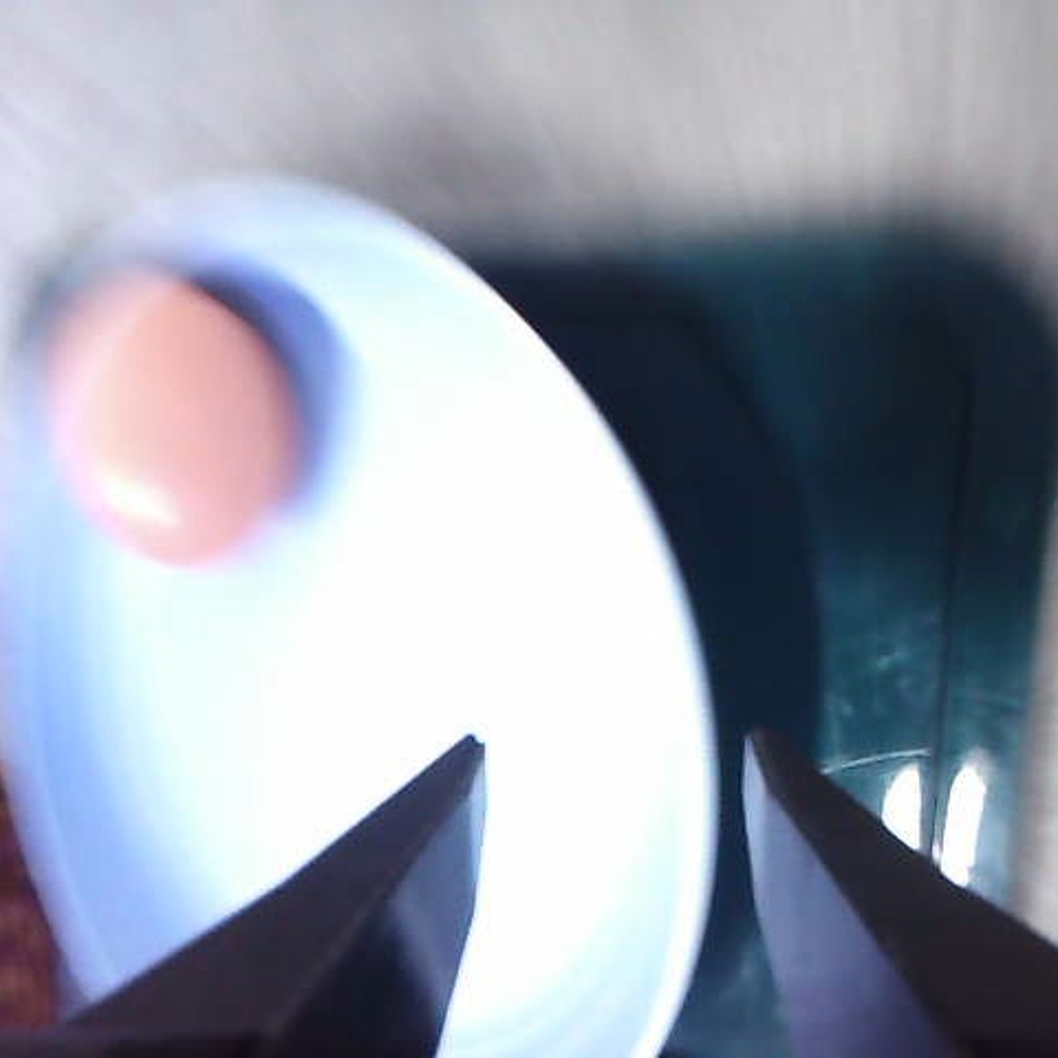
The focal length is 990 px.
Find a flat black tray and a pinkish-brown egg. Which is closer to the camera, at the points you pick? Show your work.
Flat black tray: at (882, 552), depth ≈ 15.9 cm
Pinkish-brown egg: at (175, 413), depth ≈ 19.6 cm
Comparison: 15.9 < 19.6
Closer to the camera: flat black tray
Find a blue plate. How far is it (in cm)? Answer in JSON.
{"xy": [417, 662], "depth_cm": 20.9}
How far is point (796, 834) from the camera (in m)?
0.10
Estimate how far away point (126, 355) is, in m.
0.19
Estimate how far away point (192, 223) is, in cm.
19.2
